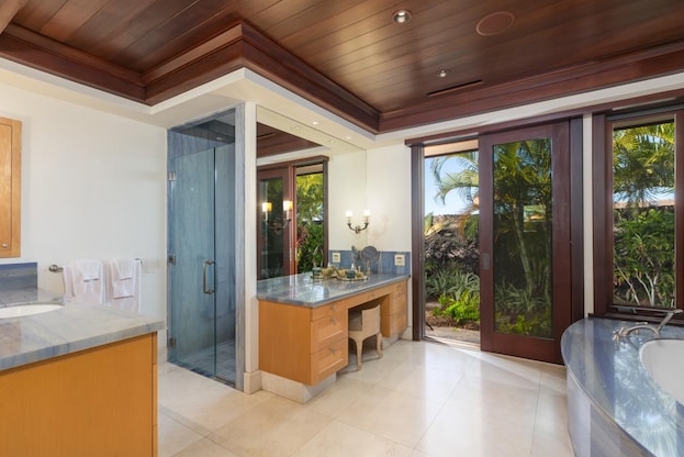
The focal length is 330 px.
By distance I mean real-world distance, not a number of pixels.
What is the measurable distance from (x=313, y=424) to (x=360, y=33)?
8.42 feet

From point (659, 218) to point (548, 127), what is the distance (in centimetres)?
114

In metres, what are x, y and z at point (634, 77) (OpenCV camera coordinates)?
(2.17, -1.12, 2.48)

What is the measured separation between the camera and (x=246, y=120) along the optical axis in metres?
2.63

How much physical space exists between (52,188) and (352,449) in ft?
9.15

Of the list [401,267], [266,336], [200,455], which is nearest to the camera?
[200,455]

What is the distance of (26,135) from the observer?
235 centimetres

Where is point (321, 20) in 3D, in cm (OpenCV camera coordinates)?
(-13, -127, 202)

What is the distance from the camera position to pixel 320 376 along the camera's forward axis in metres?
2.48

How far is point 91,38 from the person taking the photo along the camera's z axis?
2.16 m

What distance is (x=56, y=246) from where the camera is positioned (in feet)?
8.21

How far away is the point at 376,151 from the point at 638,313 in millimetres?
2971

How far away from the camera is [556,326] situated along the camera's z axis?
3.10 meters

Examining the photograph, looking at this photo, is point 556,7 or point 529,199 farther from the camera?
point 529,199

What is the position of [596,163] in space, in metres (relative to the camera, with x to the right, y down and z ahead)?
(2.20, -0.57, 2.88)

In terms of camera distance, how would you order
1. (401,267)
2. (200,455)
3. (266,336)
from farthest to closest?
(401,267) > (266,336) > (200,455)

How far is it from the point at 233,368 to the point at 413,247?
7.41ft

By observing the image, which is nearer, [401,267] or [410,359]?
[410,359]

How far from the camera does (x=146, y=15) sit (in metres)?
1.95

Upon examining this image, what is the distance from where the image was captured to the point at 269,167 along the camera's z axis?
3054mm

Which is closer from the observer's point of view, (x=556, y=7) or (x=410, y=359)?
(x=556, y=7)

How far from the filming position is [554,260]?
10.2 feet

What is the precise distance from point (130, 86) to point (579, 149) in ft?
12.6
